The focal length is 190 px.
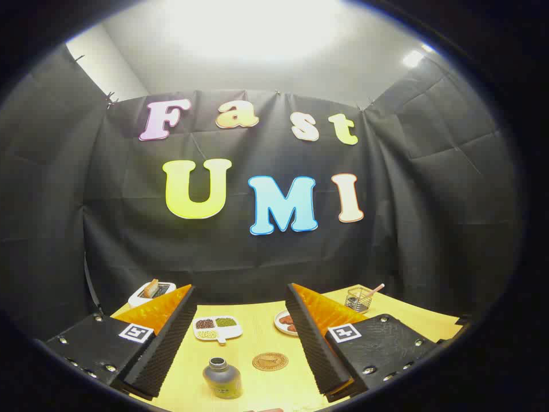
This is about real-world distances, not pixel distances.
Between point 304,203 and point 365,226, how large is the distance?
1.342 ft

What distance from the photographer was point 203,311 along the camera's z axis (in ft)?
1.915

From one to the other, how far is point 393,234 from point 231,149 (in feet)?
3.366

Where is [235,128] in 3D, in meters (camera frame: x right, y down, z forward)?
(-0.172, -0.433, 0.823)

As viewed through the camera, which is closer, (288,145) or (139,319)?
(139,319)

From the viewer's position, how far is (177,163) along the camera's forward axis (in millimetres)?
722

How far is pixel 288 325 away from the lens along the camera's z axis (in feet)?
1.552

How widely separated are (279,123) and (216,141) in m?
0.343

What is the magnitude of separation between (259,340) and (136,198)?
788mm

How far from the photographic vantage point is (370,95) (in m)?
0.936

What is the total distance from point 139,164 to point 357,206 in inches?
43.78

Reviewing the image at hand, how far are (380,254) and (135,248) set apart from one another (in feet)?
4.257

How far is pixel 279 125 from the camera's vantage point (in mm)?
883

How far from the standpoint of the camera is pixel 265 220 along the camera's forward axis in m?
0.802

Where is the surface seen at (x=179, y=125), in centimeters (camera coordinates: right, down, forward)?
(-44.4, -46.1, 75.0)

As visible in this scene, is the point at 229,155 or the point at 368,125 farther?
the point at 368,125

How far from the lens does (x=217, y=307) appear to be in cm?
62.2

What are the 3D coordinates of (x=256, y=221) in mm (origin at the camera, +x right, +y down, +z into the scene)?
(-76, 74, 791)

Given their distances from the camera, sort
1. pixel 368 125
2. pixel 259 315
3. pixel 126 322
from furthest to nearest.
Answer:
pixel 368 125 > pixel 259 315 > pixel 126 322

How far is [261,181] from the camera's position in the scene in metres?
0.817

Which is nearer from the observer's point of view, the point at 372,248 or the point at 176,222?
the point at 176,222

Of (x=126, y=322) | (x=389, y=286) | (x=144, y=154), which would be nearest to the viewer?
(x=126, y=322)

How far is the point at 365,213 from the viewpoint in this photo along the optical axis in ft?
3.173
